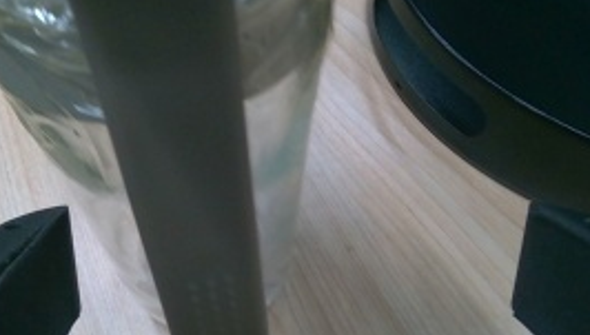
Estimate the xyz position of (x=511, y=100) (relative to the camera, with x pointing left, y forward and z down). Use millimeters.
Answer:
(-76, 179, -23)

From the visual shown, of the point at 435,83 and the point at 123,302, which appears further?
the point at 435,83

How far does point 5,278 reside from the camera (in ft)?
0.20

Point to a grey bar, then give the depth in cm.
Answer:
[167, 156], 5.4 cm

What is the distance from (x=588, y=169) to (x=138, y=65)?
6.91 inches

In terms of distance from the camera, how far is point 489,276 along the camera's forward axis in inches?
7.19

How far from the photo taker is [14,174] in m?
0.19

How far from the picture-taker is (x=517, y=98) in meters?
0.18

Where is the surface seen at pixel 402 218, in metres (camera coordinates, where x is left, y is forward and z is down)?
(-0.042, 0.194, 0.020)

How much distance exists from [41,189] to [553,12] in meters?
0.27

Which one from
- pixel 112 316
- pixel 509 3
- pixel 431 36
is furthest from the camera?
pixel 509 3

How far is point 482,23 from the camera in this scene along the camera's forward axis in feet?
0.85

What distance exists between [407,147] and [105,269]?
134 mm

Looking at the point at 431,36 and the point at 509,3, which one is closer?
the point at 431,36

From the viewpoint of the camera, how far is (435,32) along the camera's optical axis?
0.638 ft

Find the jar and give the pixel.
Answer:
(14, 65)

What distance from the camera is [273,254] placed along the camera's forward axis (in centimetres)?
18.0

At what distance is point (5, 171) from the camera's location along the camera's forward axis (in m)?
0.19
